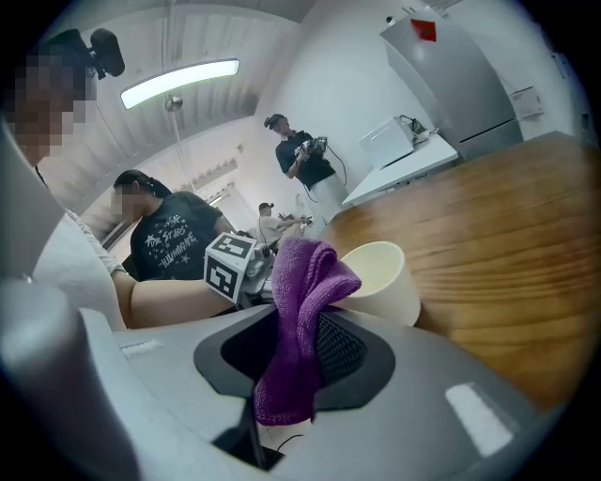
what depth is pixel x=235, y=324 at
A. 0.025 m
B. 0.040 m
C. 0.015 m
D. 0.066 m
D

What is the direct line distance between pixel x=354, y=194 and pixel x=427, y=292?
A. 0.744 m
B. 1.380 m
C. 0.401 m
A

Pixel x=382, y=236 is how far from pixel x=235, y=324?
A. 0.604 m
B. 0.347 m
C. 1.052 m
B

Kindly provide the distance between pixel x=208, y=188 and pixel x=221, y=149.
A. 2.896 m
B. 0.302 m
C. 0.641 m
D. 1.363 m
D

